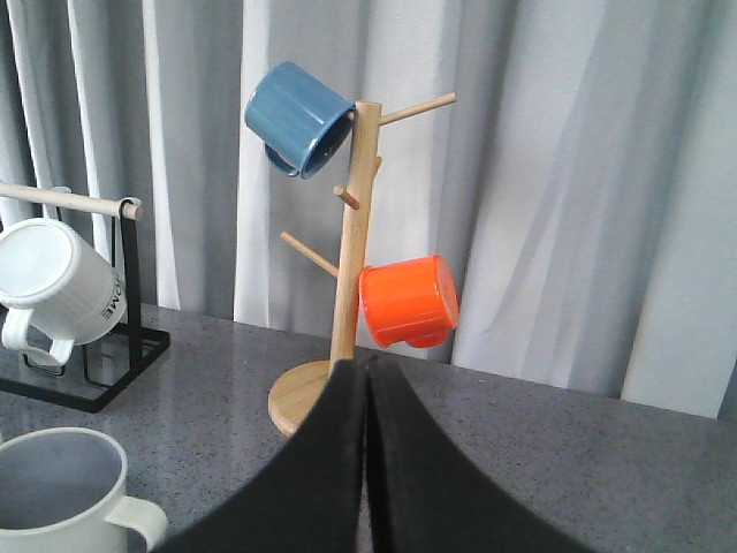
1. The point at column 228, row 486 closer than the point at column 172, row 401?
Yes.
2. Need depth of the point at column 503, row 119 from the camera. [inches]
21.6
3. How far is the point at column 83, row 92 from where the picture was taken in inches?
24.6
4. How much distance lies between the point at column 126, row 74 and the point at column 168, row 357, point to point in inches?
12.6
